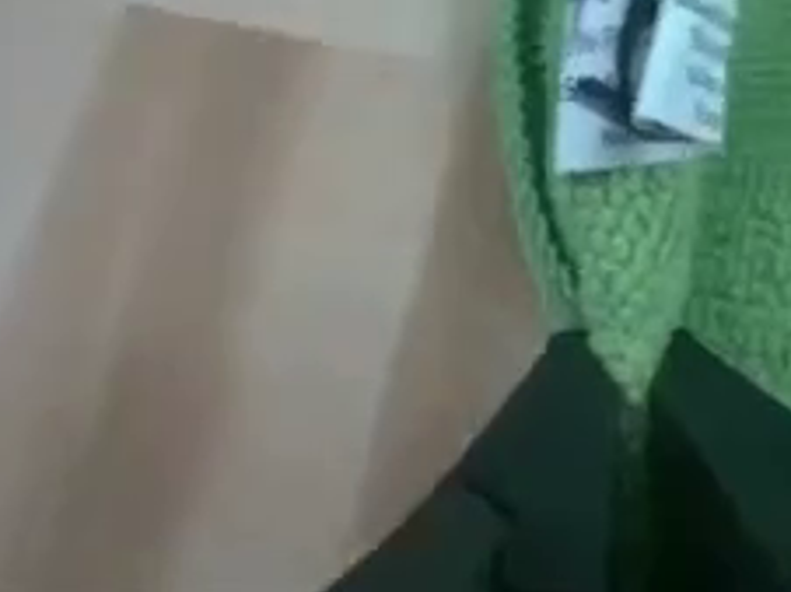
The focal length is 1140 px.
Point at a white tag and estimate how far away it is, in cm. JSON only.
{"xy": [631, 33], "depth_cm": 11.7}
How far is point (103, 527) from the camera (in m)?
0.111
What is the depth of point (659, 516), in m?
0.084
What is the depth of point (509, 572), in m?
0.061
